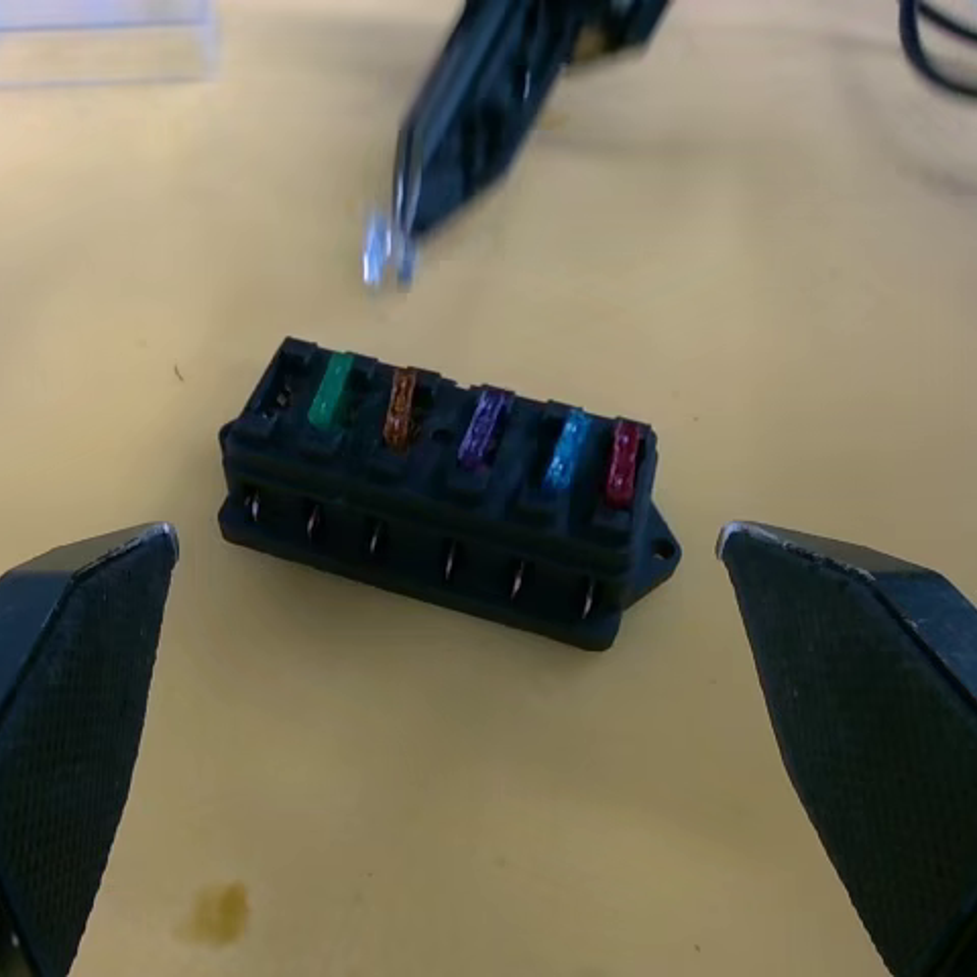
Question: Can you tell whether the black fuse box at (489, 503) is broader than 1in? Yes or no?
Answer: Yes.

Question: From where this photo was taken, how far away is the green fuse at (326, 408)? Tell me briefly.
Answer: 6.7in from the camera.

Question: real length of the black fuse box at (489, 503)? Tell me briefly.
Answer: Best guess, 4.0in.

